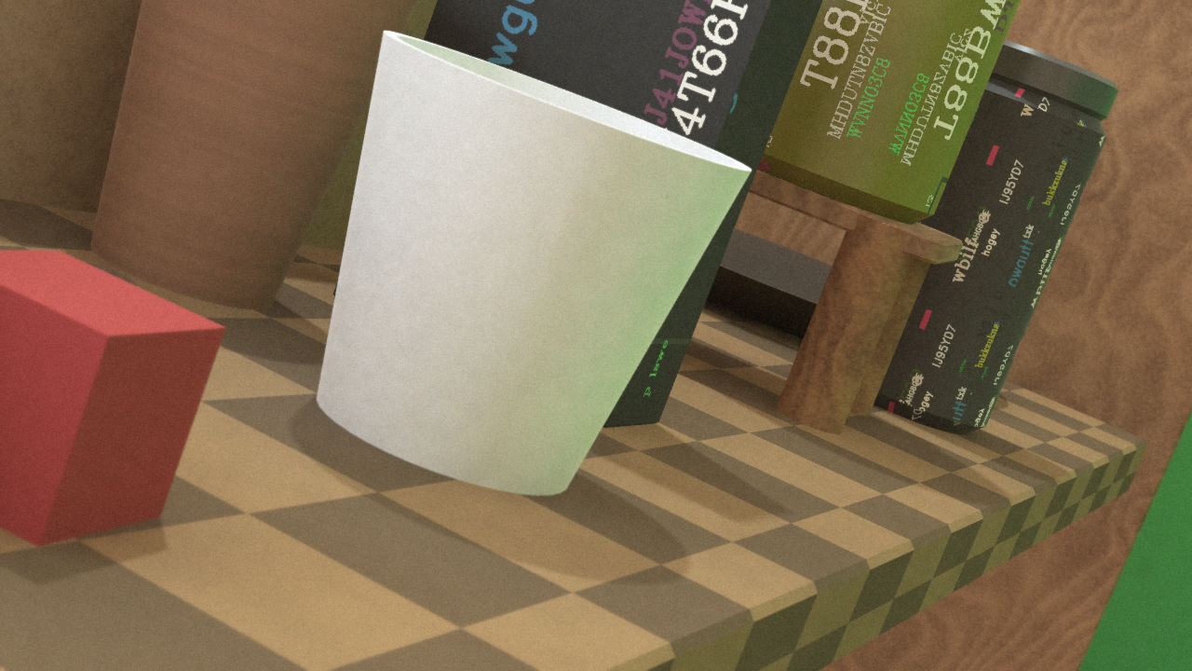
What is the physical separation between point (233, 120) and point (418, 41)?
0.195 ft

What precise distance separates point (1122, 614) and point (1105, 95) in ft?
10.443

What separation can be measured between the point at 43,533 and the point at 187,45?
8.20 inches

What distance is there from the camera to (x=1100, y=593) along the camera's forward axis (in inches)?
39.47

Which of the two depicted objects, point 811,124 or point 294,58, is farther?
point 811,124

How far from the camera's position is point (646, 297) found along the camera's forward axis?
402mm

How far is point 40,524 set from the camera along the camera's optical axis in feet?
0.914

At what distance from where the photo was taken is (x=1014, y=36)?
1019mm

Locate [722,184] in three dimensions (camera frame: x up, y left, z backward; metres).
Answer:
(0.032, -0.027, -0.399)

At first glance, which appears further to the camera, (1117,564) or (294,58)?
(1117,564)

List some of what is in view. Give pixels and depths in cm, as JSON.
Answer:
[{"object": "jar", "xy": [1001, 236], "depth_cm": 71.1}]

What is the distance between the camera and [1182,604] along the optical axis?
11.650 feet

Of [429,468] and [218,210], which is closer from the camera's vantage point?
[429,468]

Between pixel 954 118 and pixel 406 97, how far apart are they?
29.4 cm

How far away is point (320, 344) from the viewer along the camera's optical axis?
479 millimetres

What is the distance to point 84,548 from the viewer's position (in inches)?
11.24

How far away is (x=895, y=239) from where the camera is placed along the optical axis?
619mm

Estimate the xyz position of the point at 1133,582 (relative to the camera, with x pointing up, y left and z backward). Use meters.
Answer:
(-0.486, -1.058, -3.713)
